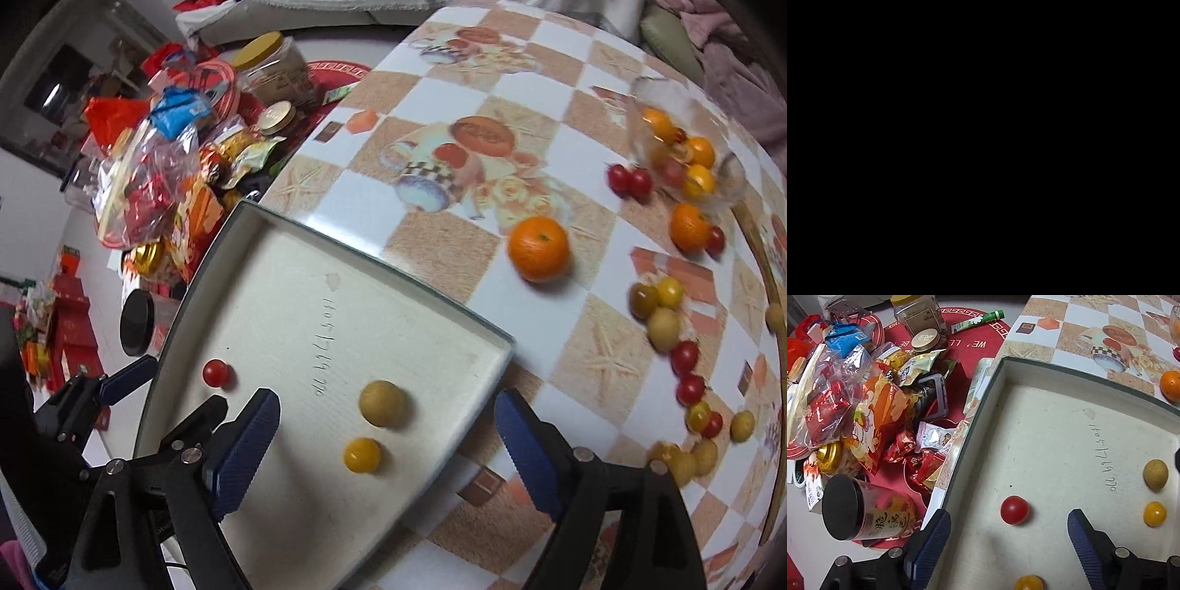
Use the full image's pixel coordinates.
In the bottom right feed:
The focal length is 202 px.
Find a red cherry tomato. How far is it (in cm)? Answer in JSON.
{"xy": [1014, 510], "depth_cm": 14.2}
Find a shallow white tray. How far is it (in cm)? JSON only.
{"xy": [1075, 379], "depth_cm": 16.7}
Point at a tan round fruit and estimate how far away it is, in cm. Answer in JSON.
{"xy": [1155, 474], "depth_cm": 14.0}
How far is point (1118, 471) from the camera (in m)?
0.16
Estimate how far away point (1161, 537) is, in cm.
14.1
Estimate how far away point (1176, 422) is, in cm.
15.6
